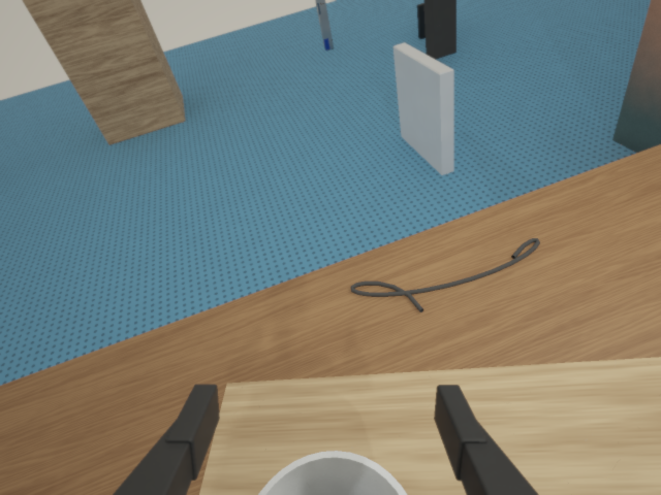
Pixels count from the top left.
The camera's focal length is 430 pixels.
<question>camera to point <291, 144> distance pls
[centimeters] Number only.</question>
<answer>212.7</answer>
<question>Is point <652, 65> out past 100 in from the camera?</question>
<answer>no</answer>
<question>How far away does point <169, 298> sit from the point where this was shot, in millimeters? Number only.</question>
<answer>1467</answer>
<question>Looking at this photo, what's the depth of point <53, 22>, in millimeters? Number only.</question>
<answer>2139</answer>
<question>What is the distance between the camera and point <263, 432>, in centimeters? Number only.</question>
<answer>33.4</answer>
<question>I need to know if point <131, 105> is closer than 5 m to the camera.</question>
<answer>yes</answer>
